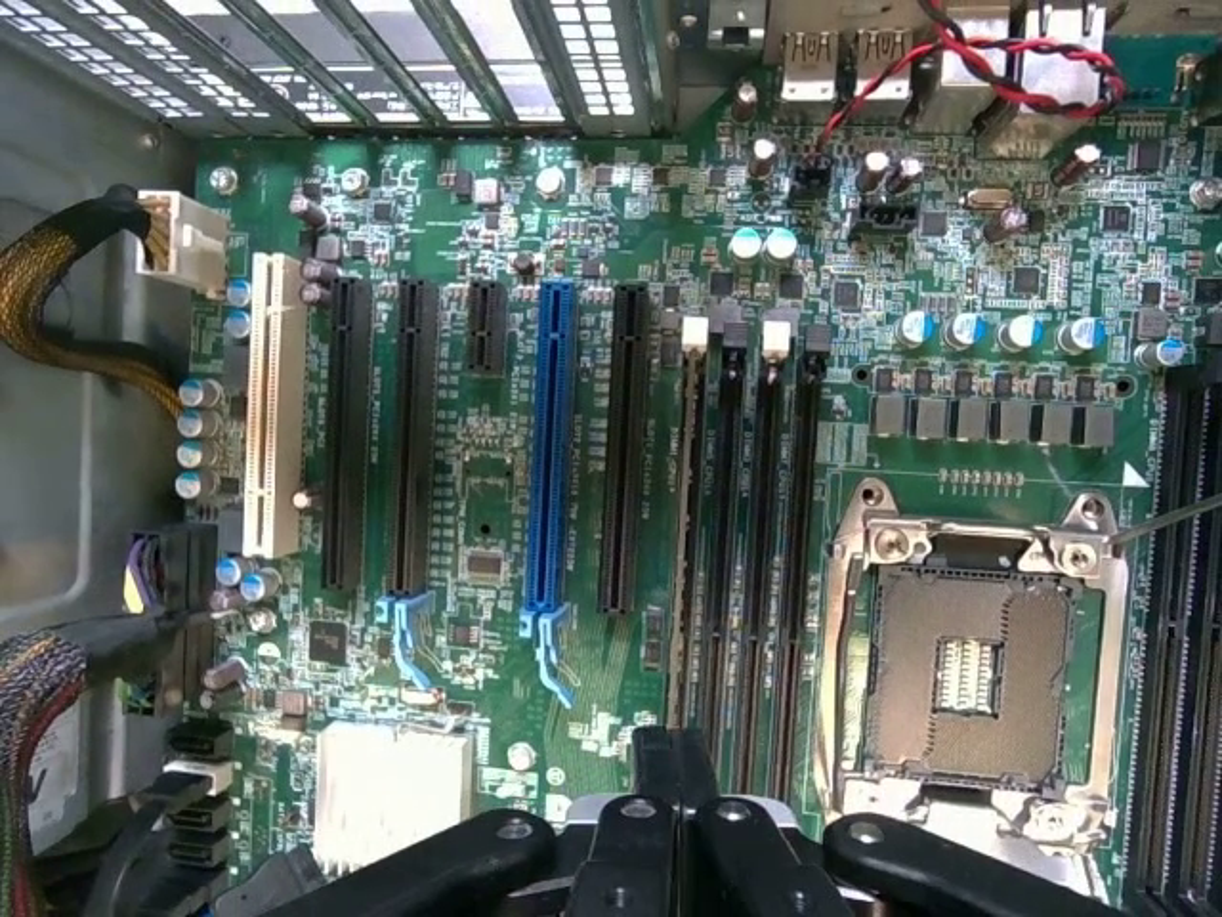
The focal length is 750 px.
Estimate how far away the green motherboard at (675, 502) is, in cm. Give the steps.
True size ≈ 23.2 cm
Endpoints: (302, 502), (1154, 502)
Apparent size = 1154 − 302 = 852 px
Depth = focal length × true size ÷ apparent size = 750 × 23.2 ÷ 852 = 20.4 cm
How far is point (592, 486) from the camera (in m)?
0.215
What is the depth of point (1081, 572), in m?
0.193
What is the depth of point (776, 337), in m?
0.188
